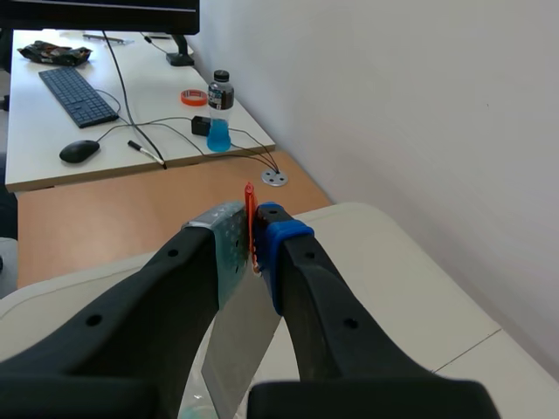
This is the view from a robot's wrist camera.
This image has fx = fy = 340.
how far is the surface at (239,243) from the surface at (253,135) in real life
A: 58.2 cm B: 99.8 cm
B: 99.8 cm
how far is the surface at (165,121) from the surface at (220,98) in real life
A: 27.3 cm B: 17.8 cm
A: 27.3 cm
how far is the surface at (246,106) from the surface at (179,202) in real life
A: 117.9 cm B: 25.8 cm C: 55.2 cm
C: 55.2 cm
